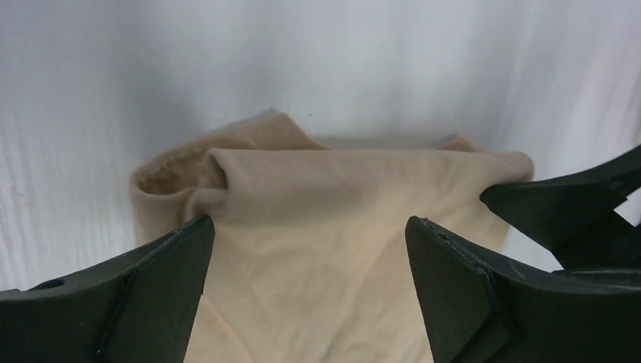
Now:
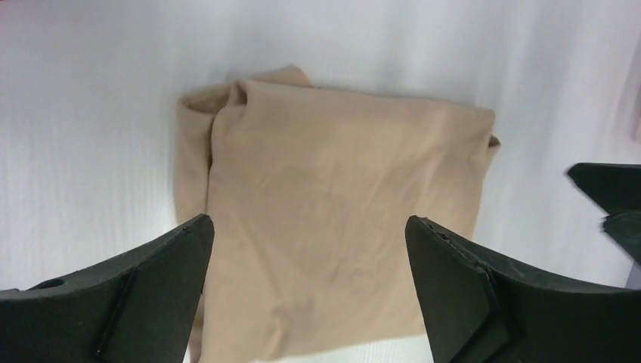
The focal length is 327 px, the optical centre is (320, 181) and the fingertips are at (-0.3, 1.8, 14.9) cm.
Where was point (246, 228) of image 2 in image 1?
[228, 320]
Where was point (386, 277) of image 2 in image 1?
[386, 345]
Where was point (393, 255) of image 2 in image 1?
[395, 321]
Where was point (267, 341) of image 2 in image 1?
out of view
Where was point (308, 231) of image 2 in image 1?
[300, 310]
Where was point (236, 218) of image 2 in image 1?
[215, 308]
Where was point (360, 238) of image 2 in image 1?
[359, 309]
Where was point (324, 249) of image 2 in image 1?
[316, 328]
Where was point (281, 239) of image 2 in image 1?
[268, 325]
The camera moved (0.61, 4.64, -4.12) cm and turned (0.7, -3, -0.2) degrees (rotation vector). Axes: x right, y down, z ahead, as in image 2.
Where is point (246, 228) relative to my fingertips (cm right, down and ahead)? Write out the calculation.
In image 1: (228, 320)
Lens distortion: small
Without the rotation = (228, 320) rotated by (-0.7, 3, 0.2) degrees = (245, 323)
Shift in y = 323 - 228 = 95 px
Pixels from centre = 323 - 181 = 142 px
Depth = (focal length * move down - pixels from centre * move ahead) / shift = (327 * 4.64 - 142 * (-4.12)) / 95 = (1517.28 - (-585.04)) / 95 = 2102.32 / 95 = 22.1 cm
Right of the camera = (x - centre x) * depth / focal length = (246 - 320) * 22.1 / 327 = -5.0 cm
Down from the camera = (y - centre y) * depth / focal length = (228 - 181) * 22.1 / 327 = 3.2 cm
From the fingertips = (right, down, depth) - fingertips = (-5.0, 3.2, 22.1) - (-0.3, 1.8, 14.9) = (-4.7, 1.4, 7.2) cm
If I closed now, would that point be between the fingertips? no
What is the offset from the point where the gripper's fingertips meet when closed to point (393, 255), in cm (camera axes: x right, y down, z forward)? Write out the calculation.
In image 1: (395, 321)
Lens distortion: small
Without the rotation = (395, 321) rotated by (-0.7, 3, 0.2) degrees = (413, 328)
Shift in y = 328 - 255 = 73 px
Pixels from centre = 328 - 181 = 147 px
Depth = (focal length * move down - pixels from centre * move ahead) / shift = (327 * 4.64 - 147 * (-4.12)) / 73 = (1517.28 - (-605.64)) / 73 = 2122.92 / 73 = 29.1 cm
Right of the camera = (x - centre x) * depth / focal length = (393 - 320) * 29.1 / 327 = 6.5 cm
Down from the camera = (y - centre y) * depth / focal length = (255 - 181) * 29.1 / 327 = 6.6 cm
From the fingertips = (right, down, depth) - fingertips = (6.5, 6.6, 29.1) - (-0.3, 1.8, 14.9) = (6.8, 4.8, 14.2) cm
If I closed now, would that point be between the fingertips? no
